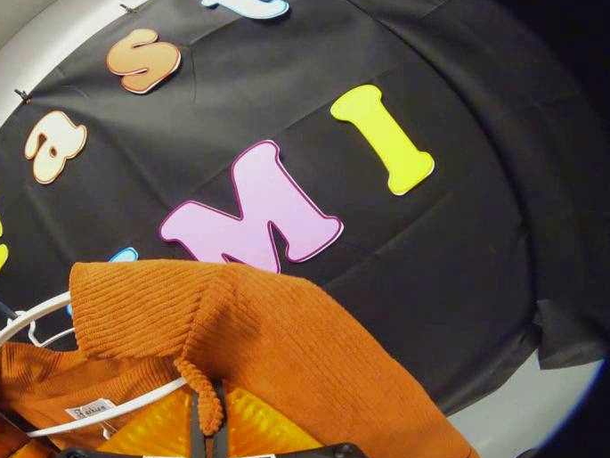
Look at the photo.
From this vantage point, how far off is the surface at <169, 447>?
Options: 0.039 meters | 0.097 meters | 0.025 meters | 0.061 meters
0.061 meters

What depth would a depth sensor at the camera report for the surface at <192, 182>?
Options: 0.631 meters | 1.153 meters
0.631 meters

the depth at the surface at <23, 164>?
Options: 0.557 meters | 0.389 meters | 0.271 meters | 0.189 meters
0.557 meters

How far is the surface at <421, 134> from where the picture was taken?
Options: 0.386 meters | 0.115 meters | 0.704 meters | 0.211 meters
0.704 meters

Would the surface at <299, 209> be more than 0.3 meters from the camera in this shot?
Options: Yes | No
Yes

Report the depth value at the surface at <33, 219>.
Options: 0.569 meters | 0.363 meters
0.569 meters

